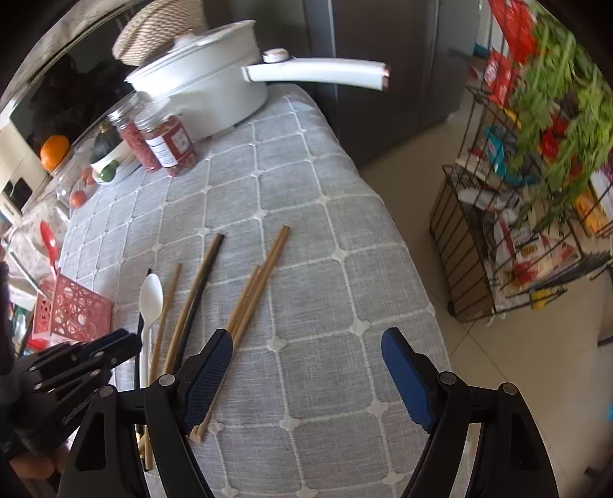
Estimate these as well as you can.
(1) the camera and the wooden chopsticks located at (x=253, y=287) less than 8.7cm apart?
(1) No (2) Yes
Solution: (1)
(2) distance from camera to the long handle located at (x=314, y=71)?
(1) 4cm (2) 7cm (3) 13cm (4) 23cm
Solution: (4)
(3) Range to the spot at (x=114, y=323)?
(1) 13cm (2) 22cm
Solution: (2)
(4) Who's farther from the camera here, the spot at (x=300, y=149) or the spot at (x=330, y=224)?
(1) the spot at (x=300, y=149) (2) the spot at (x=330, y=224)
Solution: (1)
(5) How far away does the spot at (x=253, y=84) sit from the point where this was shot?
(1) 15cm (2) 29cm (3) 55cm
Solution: (2)
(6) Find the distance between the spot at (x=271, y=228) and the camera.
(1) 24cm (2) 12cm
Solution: (1)
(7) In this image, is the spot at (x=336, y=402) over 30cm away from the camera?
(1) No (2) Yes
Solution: (1)
